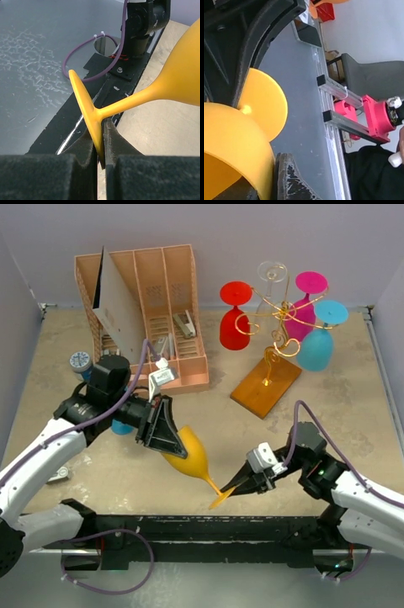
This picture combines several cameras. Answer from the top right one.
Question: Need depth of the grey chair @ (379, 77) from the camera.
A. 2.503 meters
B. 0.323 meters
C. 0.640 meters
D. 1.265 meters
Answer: A. 2.503 meters

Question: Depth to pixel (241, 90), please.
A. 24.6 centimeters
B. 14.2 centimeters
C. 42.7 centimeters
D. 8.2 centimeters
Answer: A. 24.6 centimeters

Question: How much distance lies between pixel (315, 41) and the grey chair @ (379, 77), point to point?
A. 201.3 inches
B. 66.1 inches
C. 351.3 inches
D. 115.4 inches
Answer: B. 66.1 inches

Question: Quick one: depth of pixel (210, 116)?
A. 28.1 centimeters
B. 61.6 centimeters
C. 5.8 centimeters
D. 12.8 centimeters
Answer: D. 12.8 centimeters

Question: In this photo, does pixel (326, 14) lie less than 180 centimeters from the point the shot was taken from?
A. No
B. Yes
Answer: A. No

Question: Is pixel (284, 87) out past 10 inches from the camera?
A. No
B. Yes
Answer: B. Yes

